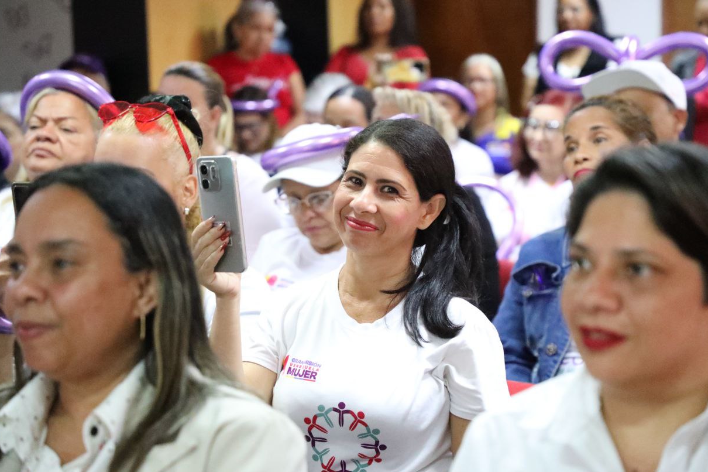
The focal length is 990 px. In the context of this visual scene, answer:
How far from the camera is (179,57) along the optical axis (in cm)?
547

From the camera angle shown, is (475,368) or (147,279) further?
(475,368)

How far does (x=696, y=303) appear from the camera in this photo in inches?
49.8

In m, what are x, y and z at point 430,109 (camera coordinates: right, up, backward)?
(0.31, 0.50, -3.95)

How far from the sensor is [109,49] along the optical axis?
5279 mm

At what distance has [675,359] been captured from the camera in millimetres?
1275

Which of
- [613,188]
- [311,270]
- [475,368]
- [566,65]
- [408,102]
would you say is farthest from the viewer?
[566,65]

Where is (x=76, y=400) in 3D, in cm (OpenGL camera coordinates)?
(-40, -24, -144)

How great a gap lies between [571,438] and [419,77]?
4221 millimetres

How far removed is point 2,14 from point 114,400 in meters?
4.22

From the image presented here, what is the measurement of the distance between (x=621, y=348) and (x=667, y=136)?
2093 millimetres

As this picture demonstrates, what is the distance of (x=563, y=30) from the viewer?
528cm

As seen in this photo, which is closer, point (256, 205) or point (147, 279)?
point (147, 279)

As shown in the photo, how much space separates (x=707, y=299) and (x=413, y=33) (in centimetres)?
466

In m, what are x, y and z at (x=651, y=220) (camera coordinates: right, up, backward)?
(0.38, 0.02, -1.26)

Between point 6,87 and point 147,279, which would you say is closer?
point 147,279

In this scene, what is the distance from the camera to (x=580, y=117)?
2.73 meters

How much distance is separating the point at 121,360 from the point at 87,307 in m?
0.11

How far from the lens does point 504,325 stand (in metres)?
2.68

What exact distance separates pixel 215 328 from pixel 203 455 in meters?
0.71

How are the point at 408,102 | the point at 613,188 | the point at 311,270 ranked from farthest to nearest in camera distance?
1. the point at 408,102
2. the point at 311,270
3. the point at 613,188

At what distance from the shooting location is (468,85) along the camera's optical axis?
18.4 feet

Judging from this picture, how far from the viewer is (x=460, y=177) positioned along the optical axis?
12.5 ft
